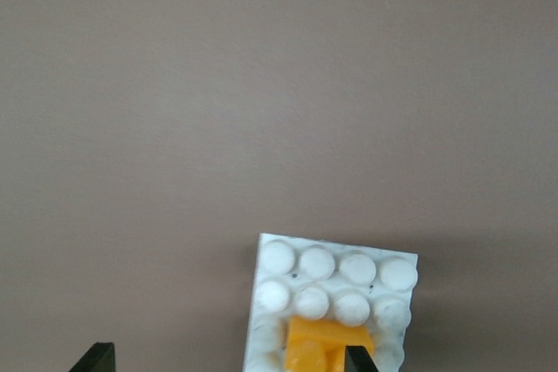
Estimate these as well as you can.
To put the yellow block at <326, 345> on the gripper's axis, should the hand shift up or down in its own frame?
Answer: down
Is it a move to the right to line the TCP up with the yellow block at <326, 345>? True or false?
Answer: true
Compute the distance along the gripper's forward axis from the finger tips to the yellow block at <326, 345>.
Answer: about 5 in
